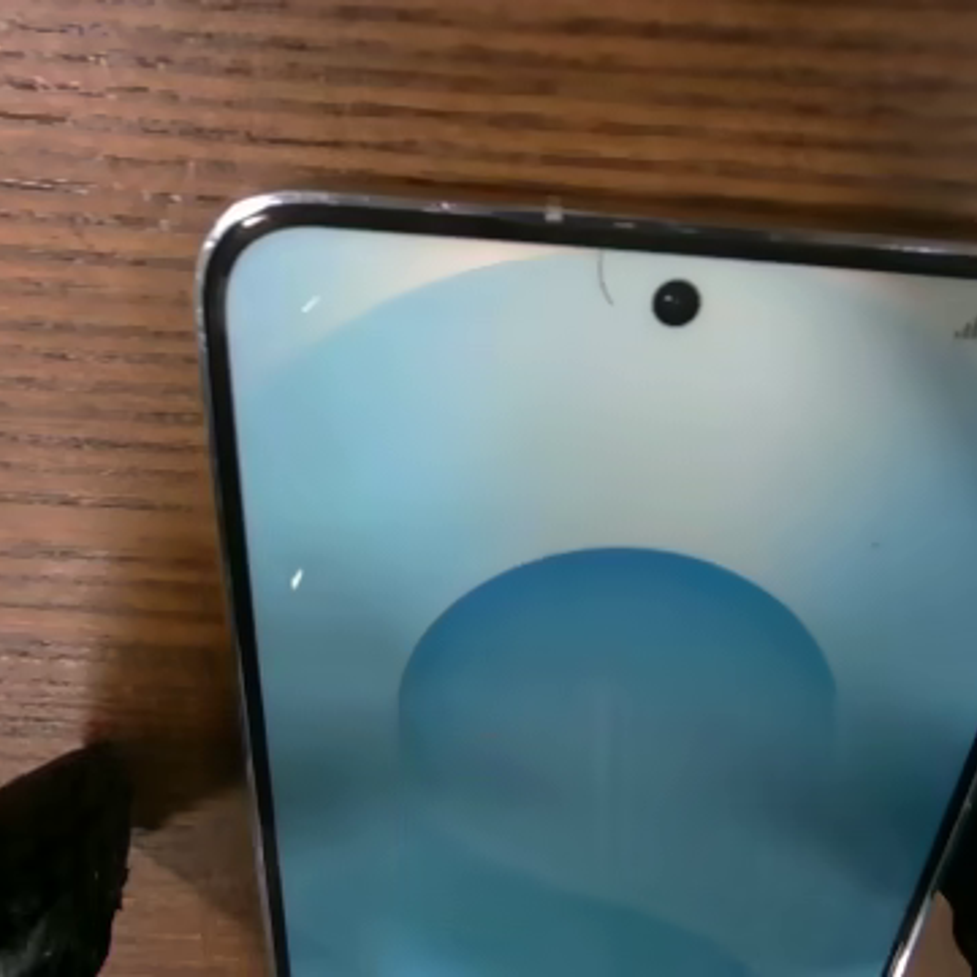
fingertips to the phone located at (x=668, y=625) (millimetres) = 32
